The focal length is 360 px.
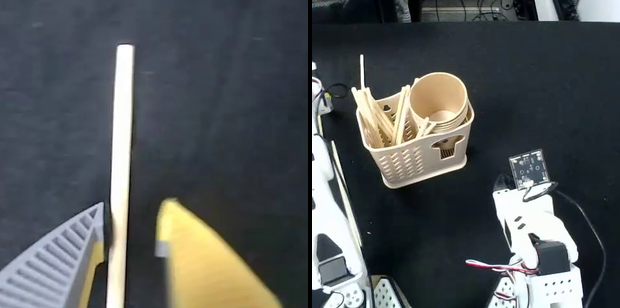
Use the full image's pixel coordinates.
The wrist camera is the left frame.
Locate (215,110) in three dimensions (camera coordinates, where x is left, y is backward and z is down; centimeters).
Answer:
(-1.9, -11.5, -1.3)

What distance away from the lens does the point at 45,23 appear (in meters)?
0.108

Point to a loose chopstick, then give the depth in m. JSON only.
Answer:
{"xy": [123, 115], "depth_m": 0.115}

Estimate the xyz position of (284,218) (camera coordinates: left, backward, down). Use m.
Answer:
(-0.042, -0.121, 0.021)

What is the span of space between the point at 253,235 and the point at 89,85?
0.236 feet

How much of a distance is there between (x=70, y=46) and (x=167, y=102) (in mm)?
34

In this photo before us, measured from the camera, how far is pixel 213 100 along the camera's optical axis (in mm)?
114

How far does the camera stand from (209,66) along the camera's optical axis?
11.2 centimetres

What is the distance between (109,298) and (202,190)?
50 mm

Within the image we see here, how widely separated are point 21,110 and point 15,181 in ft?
0.078

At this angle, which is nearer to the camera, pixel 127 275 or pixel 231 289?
pixel 231 289

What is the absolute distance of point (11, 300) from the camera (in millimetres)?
84

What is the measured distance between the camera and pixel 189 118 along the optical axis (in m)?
0.115

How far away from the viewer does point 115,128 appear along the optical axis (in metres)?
0.116

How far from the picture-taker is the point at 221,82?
0.371 ft

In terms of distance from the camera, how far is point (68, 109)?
0.373ft

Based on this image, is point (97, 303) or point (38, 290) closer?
point (38, 290)
